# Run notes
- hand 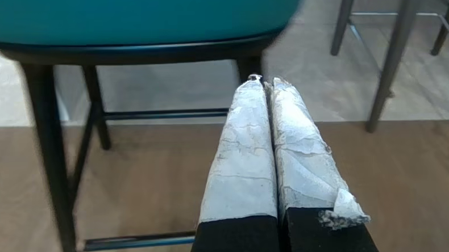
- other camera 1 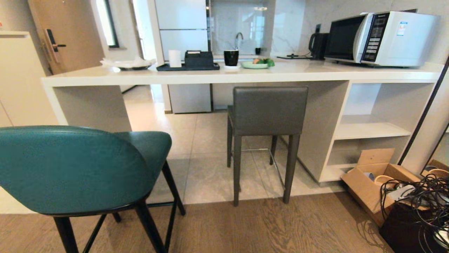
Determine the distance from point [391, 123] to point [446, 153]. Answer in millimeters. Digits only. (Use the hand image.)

167

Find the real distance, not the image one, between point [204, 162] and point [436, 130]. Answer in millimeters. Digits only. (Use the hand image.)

701

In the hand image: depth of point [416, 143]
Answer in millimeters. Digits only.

1047

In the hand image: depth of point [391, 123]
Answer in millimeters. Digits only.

1104

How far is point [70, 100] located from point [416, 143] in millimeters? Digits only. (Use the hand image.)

1021

